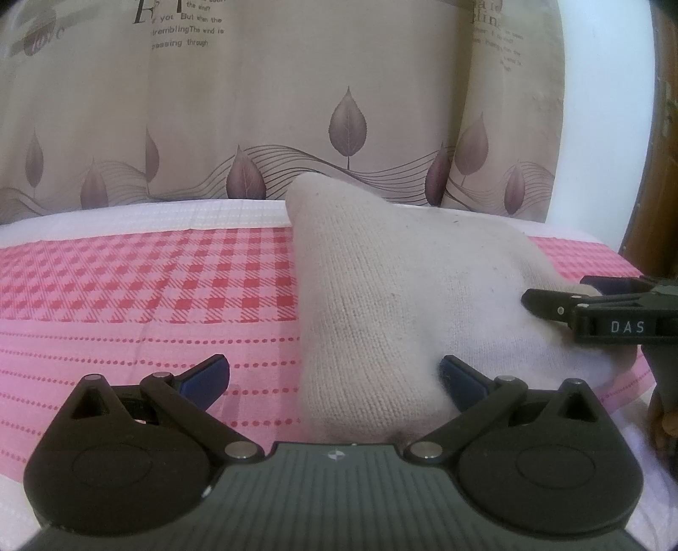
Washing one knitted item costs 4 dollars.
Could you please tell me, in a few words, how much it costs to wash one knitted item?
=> 4 dollars
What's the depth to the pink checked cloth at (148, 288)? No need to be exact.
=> 224 millimeters
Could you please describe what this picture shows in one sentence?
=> A cream knitted item sits on a pink and white patterned cloth in front of a leaf-print curtain, with one black gripper in the foreground and another holding the item from the right.
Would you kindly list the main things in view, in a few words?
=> Cream knit item, pink patterned cloth, leaf-print curtain, two black grippers, part of a hand
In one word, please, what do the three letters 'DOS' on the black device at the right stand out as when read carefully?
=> DAS
